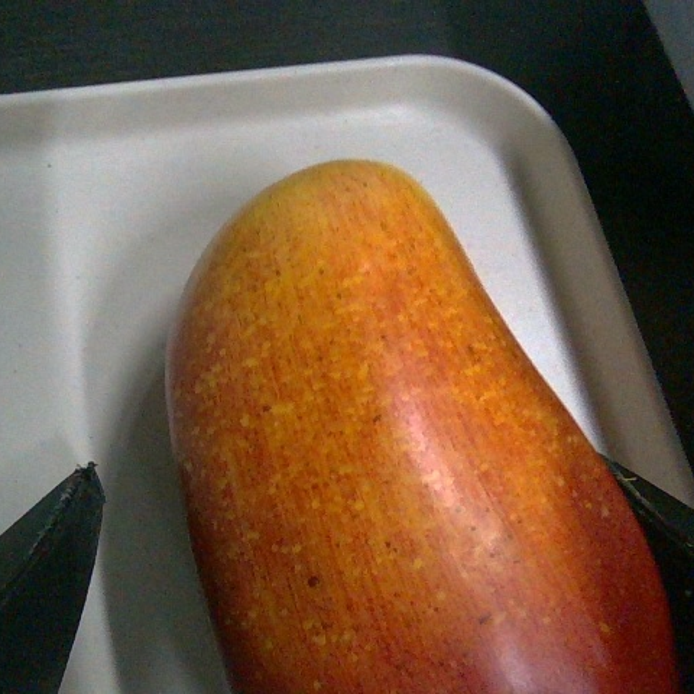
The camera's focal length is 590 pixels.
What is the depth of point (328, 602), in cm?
6.2
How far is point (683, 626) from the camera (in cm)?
7.7
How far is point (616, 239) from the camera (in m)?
0.13
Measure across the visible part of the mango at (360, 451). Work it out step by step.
Real span: about 5.1 cm
Endpoints: (181, 481), (570, 416)
Span in the image = sqrt((570 - 181)^2 + (481 - 416)^2) = 394 px
